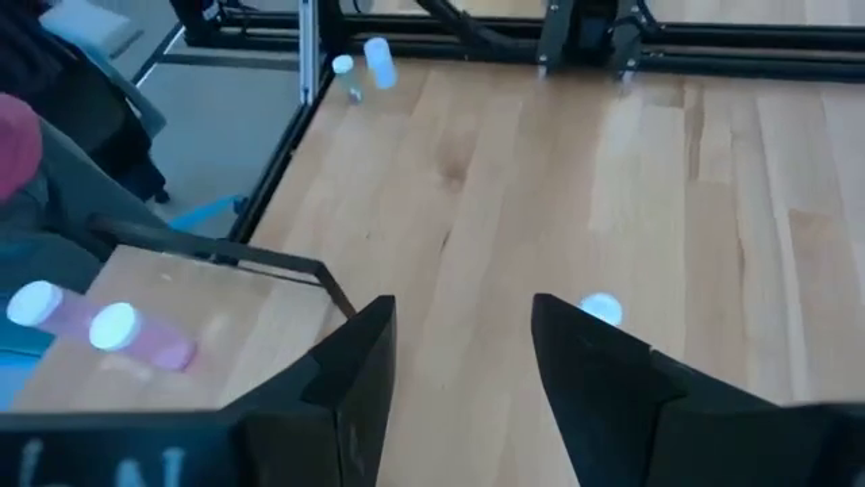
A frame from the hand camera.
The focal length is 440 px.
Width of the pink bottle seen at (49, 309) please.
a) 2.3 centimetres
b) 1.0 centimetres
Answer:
a) 2.3 centimetres
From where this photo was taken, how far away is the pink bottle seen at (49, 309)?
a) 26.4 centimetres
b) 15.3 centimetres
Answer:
a) 26.4 centimetres
